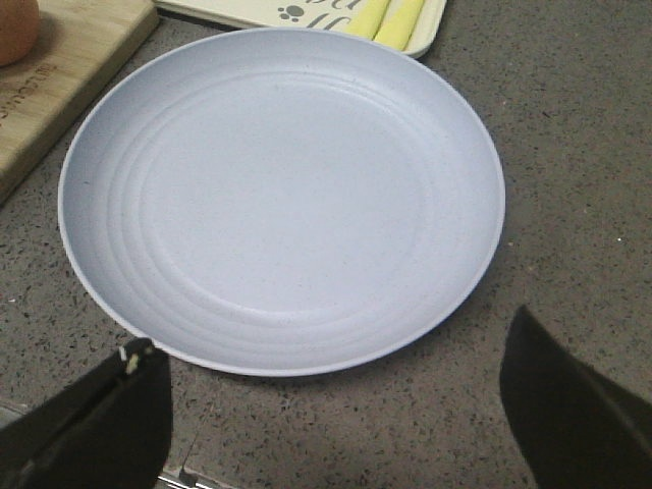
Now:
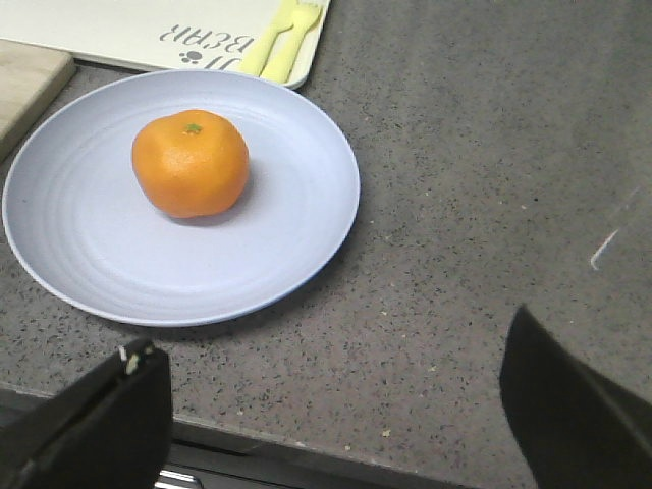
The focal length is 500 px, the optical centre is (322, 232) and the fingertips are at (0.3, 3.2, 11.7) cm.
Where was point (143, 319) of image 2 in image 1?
[216, 361]
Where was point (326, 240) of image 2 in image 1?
[452, 269]
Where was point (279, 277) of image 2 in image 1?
[388, 312]
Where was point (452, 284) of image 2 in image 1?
[621, 345]
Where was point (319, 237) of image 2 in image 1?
[442, 262]
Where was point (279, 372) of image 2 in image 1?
[383, 446]
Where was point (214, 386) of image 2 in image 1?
[297, 455]
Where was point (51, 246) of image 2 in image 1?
[112, 242]
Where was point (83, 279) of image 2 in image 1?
[145, 289]
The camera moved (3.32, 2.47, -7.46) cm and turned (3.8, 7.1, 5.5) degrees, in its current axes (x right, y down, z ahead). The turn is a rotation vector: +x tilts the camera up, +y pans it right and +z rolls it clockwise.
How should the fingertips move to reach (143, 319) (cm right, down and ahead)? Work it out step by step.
Match in image 1: (216, 361)
Lens distortion: small
Without the rotation = (216, 361) rotated by (-3.8, -7.1, -5.5) degrees = (162, 415)
Disparity in y = 415 - 319 = 96 px
Pixels from centre = 415 - 232 = 183 px
Depth = (focal length × move down - pixels from centre × move ahead) / disparity = (500 × 2.47 - 183 × (-7.46)) / 96 = (1235 - (-1365.18)) / 96 = 2600.18 / 96 = 27.1 cm
Right of the camera = (x - centre x) × depth / focal length = (143 - 322) × 27.1 / 500 = -9.7 cm
Down from the camera = (y - centre y) × depth / focal length = (319 - 232) × 27.1 / 500 = 4.7 cm
Offset = (right, down, depth) - fingertips = (-9.7, 4.7, 27.1) - (0.3, 3.2, 11.7) = (-10.0, 1.5, 15.4) cm
Would the fingertips close on that exact spot? no
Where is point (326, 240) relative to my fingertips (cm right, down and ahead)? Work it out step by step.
Match in image 1: (452, 269)
Lens distortion: small
Without the rotation = (452, 269) rotated by (-3.8, -7.1, -5.5) degrees = (393, 292)
Disparity in x = 393 - 326 = 67 px
Pixels from centre = 393 - 322 = 71 px
Depth = (focal length × move right - pixels from centre × move ahead) / disparity = (500 × 3.32 - 71 × (-7.46)) / 67 = (1660 - (-529.66)) / 67 = 2189.66 / 67 = 32.7 cm
Right of the camera = (x - centre x) × depth / focal length = (326 - 322) × 32.7 / 500 = 0.3 cm
Down from the camera = (y - centre y) × depth / focal length = (240 - 232) × 32.7 / 500 = 0.5 cm
Offset = (right, down, depth) - fingertips = (0.3, 0.5, 32.7) - (0.3, 3.2, 11.7) = (0.0, -2.7, 21.0) cm
Would the fingertips close on that exact spot? no
